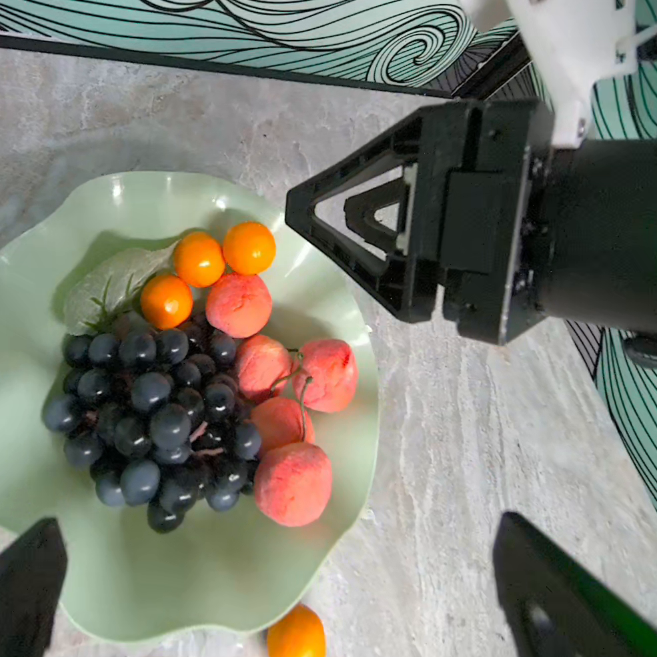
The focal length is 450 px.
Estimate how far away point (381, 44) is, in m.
0.52
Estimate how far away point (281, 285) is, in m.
0.31
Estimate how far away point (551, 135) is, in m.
0.14
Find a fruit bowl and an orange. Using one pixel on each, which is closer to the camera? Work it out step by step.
Fruit bowl: pixel (226, 571), depth ~ 22.2 cm
Orange: pixel (248, 240), depth ~ 27.4 cm
Compare the depths: 22.2 < 27.4
Closer to the camera: fruit bowl
